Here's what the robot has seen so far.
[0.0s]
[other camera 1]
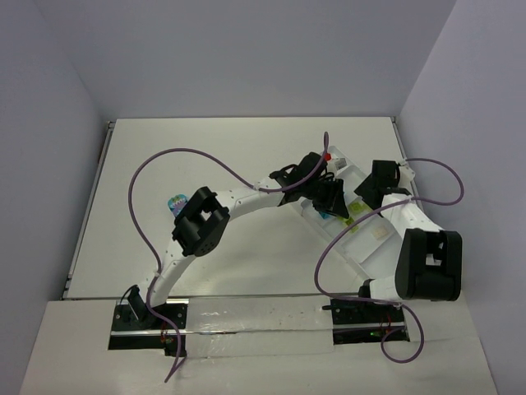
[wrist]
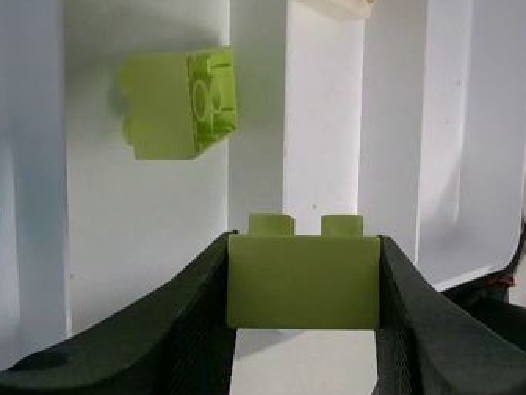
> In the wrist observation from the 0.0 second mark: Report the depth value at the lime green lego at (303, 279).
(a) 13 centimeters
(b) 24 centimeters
a
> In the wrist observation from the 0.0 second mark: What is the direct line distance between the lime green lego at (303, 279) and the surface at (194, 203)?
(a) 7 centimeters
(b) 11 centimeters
b
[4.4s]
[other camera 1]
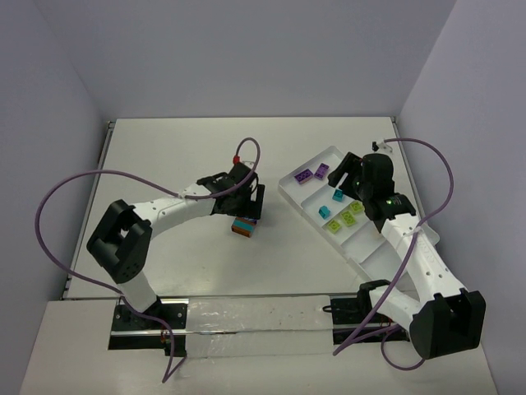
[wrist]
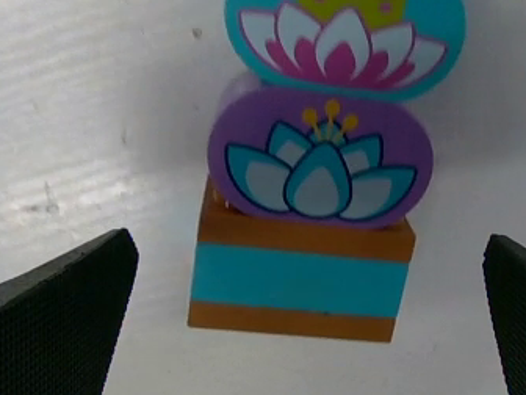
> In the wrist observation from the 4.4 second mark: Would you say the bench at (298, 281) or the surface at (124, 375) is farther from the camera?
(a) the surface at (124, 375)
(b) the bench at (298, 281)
a
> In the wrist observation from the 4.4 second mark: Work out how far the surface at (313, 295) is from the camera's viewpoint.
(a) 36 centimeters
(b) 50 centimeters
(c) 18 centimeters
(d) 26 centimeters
c
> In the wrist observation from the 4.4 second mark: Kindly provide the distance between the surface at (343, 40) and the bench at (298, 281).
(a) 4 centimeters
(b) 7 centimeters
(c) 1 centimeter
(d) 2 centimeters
b
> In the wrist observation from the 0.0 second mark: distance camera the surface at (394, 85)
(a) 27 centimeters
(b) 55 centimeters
a
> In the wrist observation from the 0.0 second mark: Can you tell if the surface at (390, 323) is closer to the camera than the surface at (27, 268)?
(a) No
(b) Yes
b
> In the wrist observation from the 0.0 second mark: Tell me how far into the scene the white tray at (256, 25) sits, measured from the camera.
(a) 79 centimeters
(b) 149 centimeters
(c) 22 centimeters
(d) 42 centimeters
c
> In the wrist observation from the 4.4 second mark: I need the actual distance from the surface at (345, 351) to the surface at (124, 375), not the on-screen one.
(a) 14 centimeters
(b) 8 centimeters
b
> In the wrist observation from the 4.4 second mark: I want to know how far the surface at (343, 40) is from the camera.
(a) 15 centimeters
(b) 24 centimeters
a
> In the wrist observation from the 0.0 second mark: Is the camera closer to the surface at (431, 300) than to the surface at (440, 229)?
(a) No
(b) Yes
b
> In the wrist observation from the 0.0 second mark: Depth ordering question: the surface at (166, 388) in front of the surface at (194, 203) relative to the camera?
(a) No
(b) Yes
b
